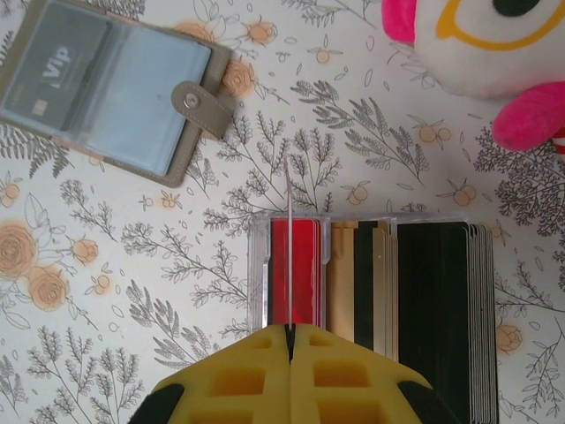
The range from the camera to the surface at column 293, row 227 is 0.19 meters.
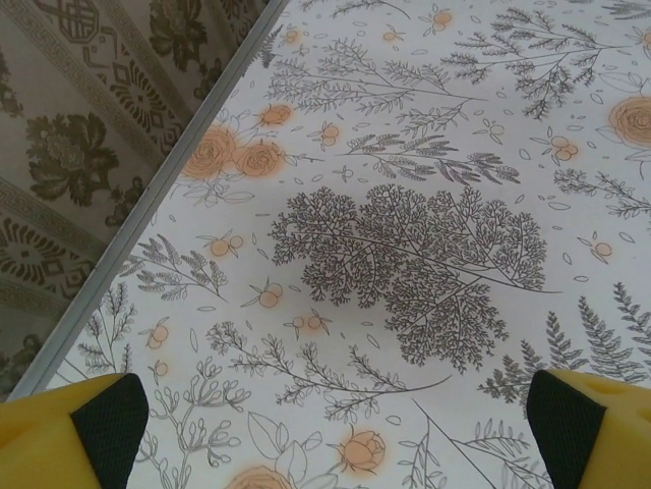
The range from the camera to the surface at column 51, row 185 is 0.26 meters.
